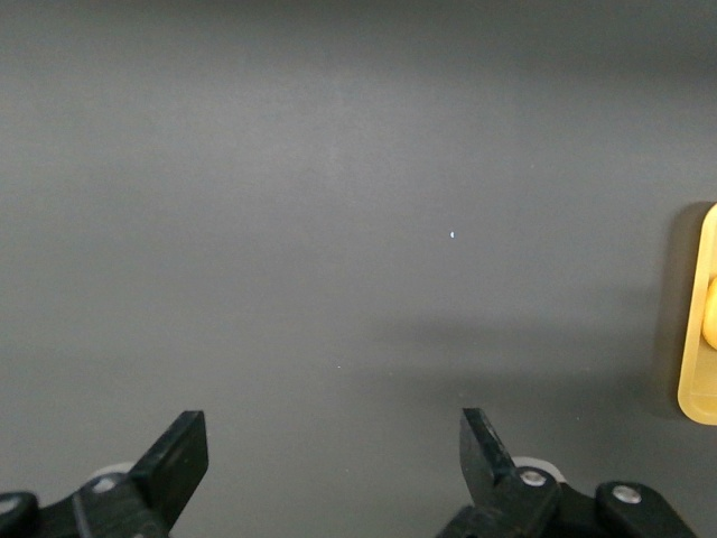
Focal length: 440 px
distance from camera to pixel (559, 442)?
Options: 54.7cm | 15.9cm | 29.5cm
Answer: 54.7cm
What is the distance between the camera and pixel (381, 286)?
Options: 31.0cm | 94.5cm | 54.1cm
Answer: 54.1cm
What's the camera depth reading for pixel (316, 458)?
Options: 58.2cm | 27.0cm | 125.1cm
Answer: 58.2cm
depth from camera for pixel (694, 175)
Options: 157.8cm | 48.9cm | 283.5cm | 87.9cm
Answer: 48.9cm
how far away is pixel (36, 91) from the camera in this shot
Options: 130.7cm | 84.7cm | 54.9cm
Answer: 54.9cm
